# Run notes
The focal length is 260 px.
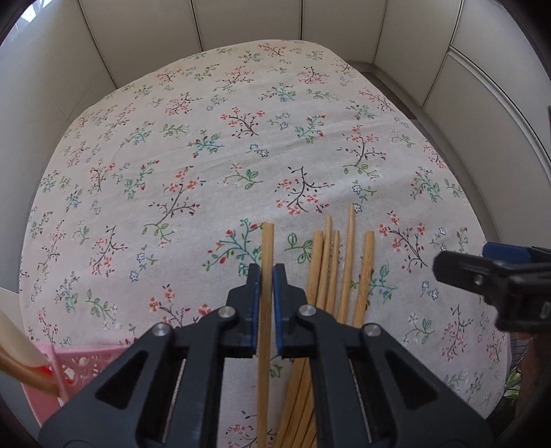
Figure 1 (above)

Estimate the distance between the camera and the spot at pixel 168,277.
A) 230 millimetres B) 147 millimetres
B
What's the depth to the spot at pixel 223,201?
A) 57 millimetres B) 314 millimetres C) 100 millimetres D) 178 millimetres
D
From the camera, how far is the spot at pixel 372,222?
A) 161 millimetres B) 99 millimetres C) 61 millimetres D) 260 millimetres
A
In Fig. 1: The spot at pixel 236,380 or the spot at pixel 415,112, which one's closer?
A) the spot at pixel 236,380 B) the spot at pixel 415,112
A
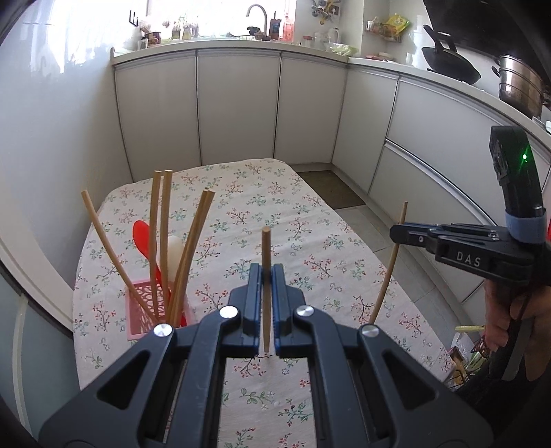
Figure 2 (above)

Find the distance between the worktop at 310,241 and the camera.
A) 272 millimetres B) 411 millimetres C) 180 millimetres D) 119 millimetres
B
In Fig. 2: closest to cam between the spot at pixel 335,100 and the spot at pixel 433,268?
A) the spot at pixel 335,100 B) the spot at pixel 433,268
B
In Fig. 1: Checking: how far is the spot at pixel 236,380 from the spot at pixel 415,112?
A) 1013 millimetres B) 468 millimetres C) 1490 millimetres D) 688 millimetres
A
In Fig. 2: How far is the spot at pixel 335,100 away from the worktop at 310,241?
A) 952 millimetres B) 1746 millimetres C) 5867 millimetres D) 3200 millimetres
A
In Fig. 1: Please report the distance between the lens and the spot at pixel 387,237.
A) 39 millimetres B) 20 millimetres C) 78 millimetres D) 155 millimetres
D
